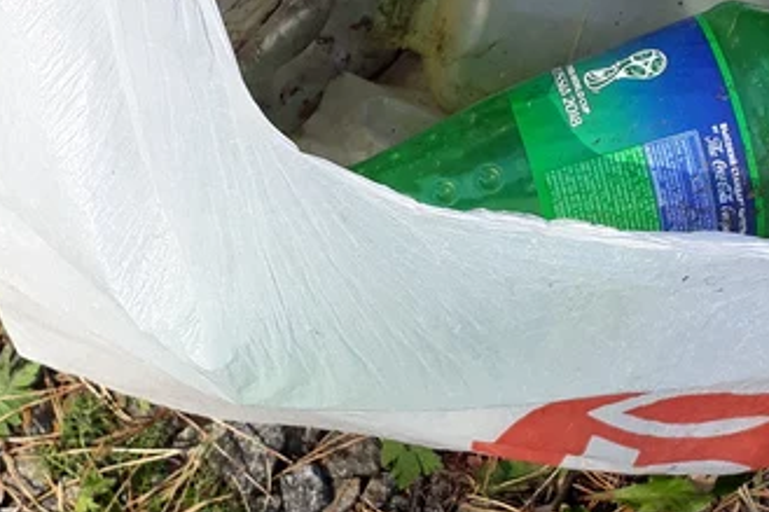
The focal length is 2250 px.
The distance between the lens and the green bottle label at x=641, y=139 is 69.1 centimetres.
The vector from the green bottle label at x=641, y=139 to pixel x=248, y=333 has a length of 13.4 centimetres.
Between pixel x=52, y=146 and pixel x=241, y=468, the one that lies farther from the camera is pixel x=241, y=468.
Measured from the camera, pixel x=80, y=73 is 68.4 centimetres away.
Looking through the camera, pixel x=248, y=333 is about 66.5 centimetres away.
